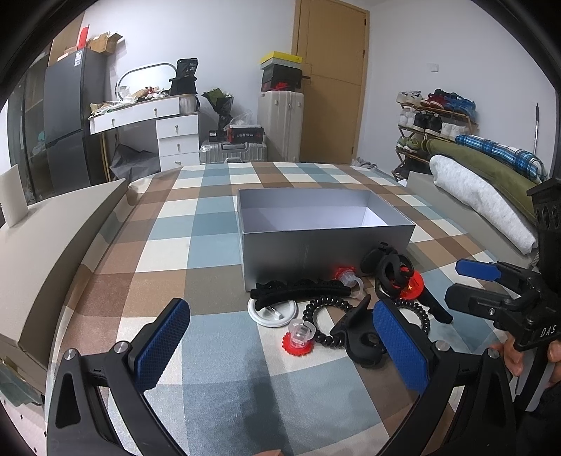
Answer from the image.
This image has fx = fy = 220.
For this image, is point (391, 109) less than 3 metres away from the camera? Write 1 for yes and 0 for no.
1

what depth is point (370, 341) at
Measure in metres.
about 0.136 metres

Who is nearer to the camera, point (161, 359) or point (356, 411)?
point (161, 359)

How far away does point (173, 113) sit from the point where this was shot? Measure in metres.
about 1.245 metres

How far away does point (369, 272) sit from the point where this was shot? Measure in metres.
about 0.212 metres

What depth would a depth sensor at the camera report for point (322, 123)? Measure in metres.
about 2.061 metres

